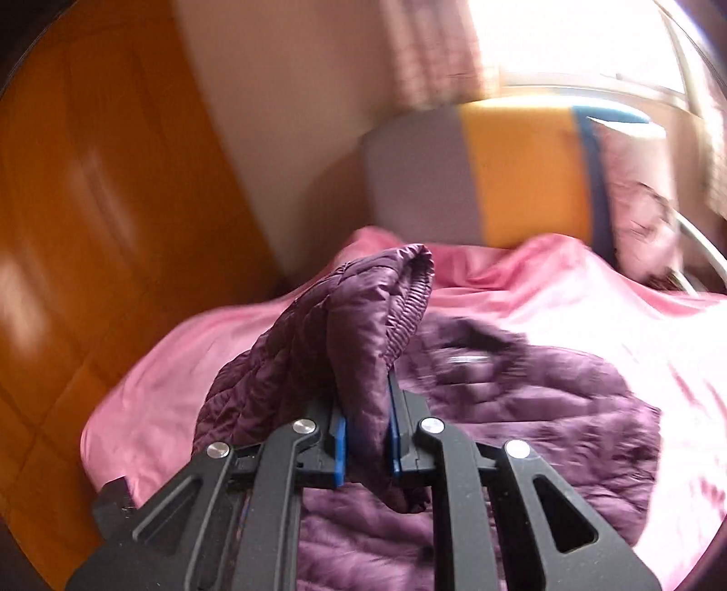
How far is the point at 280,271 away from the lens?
1.686 meters

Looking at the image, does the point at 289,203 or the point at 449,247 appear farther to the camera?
the point at 289,203

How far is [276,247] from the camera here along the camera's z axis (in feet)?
5.267

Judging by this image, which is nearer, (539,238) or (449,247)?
(539,238)

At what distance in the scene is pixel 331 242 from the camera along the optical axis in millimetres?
1438

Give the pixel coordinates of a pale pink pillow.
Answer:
(636, 200)

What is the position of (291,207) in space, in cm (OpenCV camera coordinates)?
(-38.9, -52.7, 139.0)

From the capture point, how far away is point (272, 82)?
962 mm

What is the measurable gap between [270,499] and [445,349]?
33.4cm

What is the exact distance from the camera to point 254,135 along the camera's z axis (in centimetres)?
116.4

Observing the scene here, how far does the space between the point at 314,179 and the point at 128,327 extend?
1081 mm

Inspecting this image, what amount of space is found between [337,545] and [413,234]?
35.32 inches

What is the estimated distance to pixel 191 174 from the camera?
3.513 feet

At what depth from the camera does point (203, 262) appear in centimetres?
117.3

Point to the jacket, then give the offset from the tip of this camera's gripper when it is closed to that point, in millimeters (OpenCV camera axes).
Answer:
[359, 345], offset (-3, -25, -44)

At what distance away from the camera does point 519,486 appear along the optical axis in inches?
1.79

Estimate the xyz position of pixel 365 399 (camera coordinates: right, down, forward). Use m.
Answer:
(0.000, 0.027, 0.079)

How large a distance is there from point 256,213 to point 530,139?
56.46 inches

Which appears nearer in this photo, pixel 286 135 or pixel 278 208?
pixel 286 135
